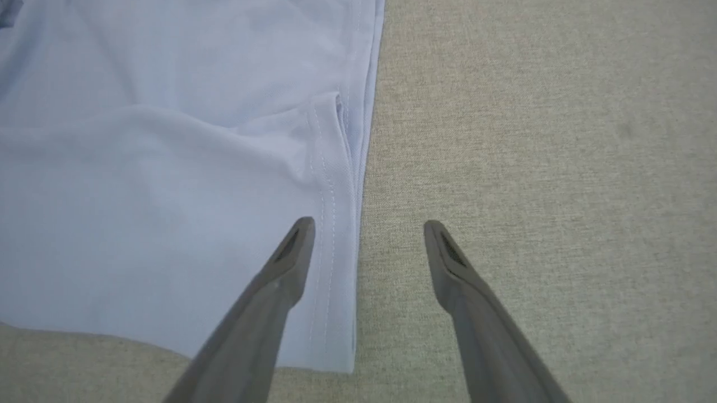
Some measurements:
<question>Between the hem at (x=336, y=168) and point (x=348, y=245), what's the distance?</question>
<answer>3.9 centimetres.</answer>
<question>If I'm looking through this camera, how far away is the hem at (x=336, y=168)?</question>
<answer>14.1 centimetres.</answer>
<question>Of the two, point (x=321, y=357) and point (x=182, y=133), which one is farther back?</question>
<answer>Point (x=182, y=133).</answer>
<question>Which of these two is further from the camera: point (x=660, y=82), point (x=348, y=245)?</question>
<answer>Point (x=660, y=82).</answer>
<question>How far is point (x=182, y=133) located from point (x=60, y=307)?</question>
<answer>11.6 centimetres.</answer>
